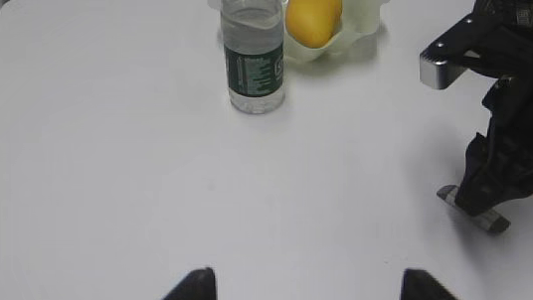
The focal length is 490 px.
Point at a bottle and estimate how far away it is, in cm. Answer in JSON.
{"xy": [253, 32], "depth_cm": 44.0}
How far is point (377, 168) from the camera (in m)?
0.468
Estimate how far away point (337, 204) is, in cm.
43.7
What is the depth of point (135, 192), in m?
0.441
